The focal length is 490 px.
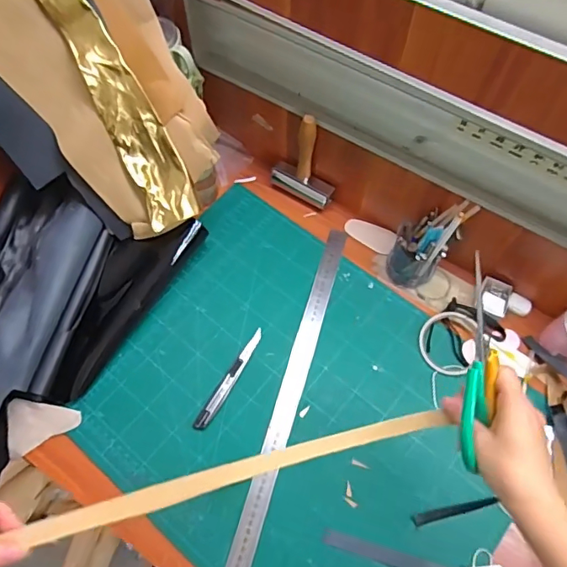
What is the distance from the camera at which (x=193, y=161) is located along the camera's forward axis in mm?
660

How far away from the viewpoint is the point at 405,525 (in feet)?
1.911

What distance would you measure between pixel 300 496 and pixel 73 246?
44.6 cm

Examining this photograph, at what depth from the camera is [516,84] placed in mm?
487

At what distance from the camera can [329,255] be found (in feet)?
2.459

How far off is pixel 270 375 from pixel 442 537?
285 mm

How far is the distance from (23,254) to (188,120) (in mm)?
297

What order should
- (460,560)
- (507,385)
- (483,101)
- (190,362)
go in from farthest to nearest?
(190,362) → (460,560) → (483,101) → (507,385)

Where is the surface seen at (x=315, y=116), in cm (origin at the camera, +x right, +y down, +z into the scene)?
(4.4, -23.4, 69.3)

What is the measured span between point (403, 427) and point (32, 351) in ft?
1.491

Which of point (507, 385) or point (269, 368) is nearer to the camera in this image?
point (507, 385)

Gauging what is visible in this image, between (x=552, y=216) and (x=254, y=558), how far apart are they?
1.808 ft

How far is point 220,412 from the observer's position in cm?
64.3

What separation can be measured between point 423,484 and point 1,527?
0.454m

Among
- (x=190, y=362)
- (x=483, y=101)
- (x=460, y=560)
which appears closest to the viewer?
(x=483, y=101)

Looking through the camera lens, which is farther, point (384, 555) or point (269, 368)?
point (269, 368)

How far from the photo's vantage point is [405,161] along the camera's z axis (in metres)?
0.680

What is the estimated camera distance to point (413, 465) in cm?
60.2

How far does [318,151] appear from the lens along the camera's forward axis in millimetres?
745

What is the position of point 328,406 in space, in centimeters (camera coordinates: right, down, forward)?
(6.0, 16.5, 64.8)

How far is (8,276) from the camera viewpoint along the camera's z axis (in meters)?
0.661

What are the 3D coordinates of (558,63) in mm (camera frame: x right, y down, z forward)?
(251, -201, 458)

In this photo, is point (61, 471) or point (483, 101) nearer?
point (483, 101)
